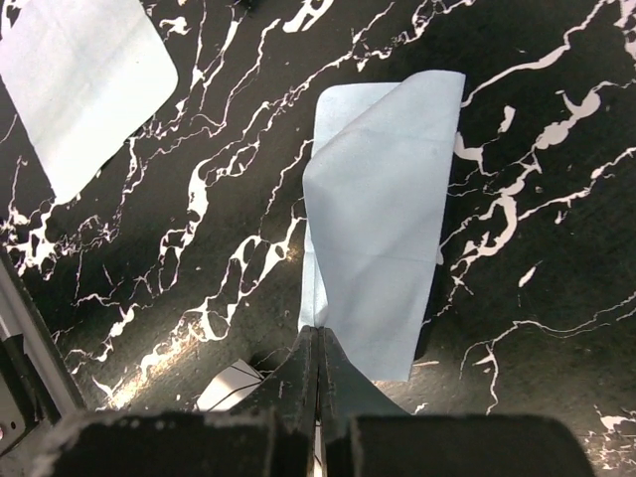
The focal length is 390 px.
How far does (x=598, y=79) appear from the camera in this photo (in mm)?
151

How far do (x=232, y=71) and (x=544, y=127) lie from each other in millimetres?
157

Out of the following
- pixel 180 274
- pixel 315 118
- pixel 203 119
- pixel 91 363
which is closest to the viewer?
pixel 315 118

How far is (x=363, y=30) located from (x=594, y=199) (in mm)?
126

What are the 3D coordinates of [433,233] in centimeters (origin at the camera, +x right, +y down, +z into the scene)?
(5.0, -0.4, 17.6)

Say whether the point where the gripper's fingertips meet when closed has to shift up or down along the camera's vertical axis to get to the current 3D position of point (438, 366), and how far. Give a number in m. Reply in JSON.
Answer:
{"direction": "down", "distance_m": 0.041}

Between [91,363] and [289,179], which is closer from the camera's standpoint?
[289,179]

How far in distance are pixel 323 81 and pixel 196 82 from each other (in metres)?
0.078

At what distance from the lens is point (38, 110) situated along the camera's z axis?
0.272 metres

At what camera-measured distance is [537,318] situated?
0.558 ft

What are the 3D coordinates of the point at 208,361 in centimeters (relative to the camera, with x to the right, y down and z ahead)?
(-7.2, 7.4, 24.4)

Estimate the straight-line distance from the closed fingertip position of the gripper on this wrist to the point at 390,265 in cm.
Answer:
4.7

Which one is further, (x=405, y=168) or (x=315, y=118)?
(x=315, y=118)

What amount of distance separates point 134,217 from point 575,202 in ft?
0.802

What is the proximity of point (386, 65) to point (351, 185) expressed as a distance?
5.9cm

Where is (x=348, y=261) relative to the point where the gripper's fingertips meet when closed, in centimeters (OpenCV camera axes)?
(1.4, -1.0, 3.6)

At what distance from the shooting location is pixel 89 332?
0.929ft

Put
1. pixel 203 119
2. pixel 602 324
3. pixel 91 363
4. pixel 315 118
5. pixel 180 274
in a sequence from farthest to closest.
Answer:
1. pixel 91 363
2. pixel 180 274
3. pixel 203 119
4. pixel 315 118
5. pixel 602 324

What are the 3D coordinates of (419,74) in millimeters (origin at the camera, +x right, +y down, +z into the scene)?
(43, -74, 171)

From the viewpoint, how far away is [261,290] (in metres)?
0.222

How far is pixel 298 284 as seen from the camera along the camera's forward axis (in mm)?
212

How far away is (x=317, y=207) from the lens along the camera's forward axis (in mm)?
186

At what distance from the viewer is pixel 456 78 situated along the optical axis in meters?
0.167

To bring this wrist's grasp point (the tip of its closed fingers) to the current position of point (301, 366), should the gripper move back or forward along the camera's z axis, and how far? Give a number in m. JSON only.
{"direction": "back", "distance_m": 0.063}

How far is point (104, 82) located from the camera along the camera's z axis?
0.245 m

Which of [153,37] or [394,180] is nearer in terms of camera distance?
[394,180]

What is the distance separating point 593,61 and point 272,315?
0.619 ft
